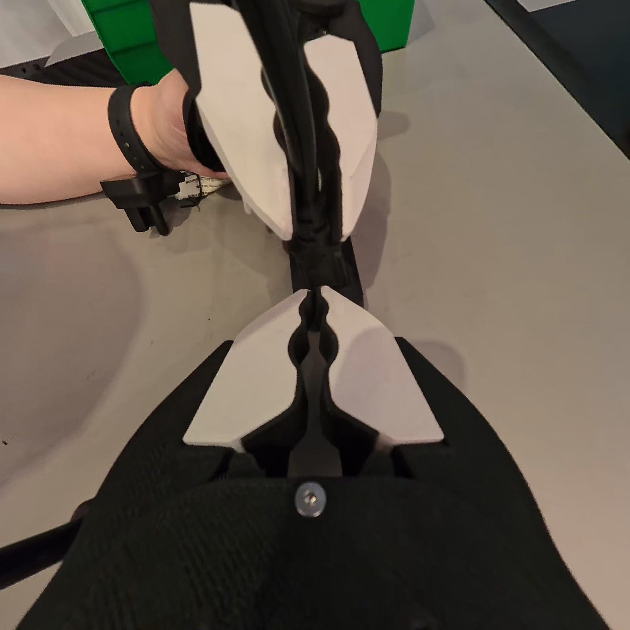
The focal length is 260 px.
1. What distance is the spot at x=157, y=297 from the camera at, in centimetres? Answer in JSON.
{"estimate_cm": 19.2}
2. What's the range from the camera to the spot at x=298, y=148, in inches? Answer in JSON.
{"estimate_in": 3.2}
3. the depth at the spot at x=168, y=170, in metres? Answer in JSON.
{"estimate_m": 0.210}
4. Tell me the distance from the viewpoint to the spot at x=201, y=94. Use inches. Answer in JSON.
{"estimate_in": 3.6}
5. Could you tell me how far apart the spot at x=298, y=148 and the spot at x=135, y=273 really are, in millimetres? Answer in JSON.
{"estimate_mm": 182}
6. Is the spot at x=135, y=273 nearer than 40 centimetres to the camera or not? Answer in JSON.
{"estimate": true}
